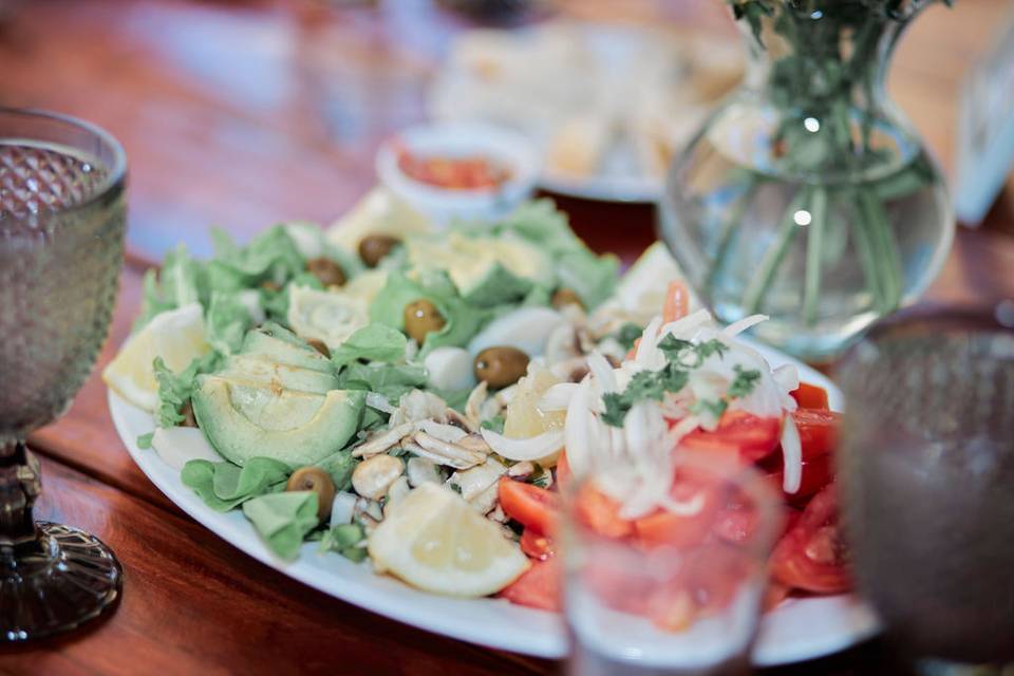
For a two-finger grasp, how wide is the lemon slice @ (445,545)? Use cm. 3.8 cm
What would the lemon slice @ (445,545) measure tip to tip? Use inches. 2.3 in
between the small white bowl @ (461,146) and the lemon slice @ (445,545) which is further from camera the small white bowl
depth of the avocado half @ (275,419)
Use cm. 77.1 cm
